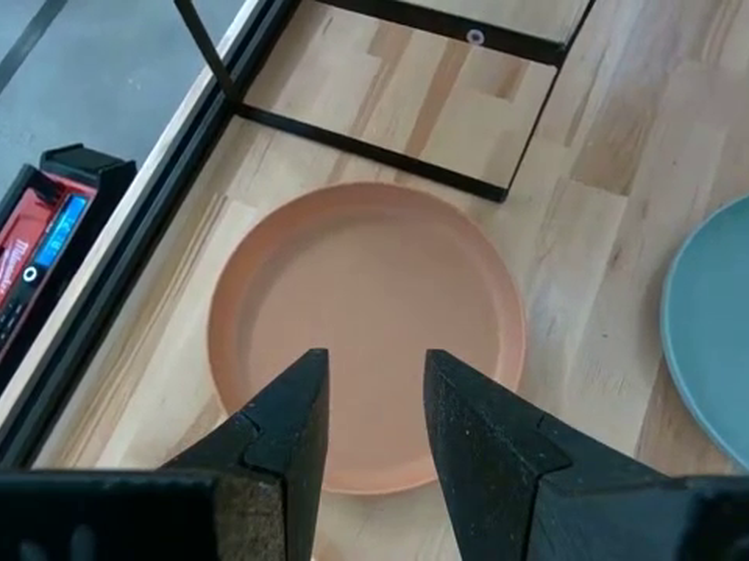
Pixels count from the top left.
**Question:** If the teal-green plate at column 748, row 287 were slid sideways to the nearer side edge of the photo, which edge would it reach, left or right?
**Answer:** Right

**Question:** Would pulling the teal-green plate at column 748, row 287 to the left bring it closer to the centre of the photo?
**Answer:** Yes

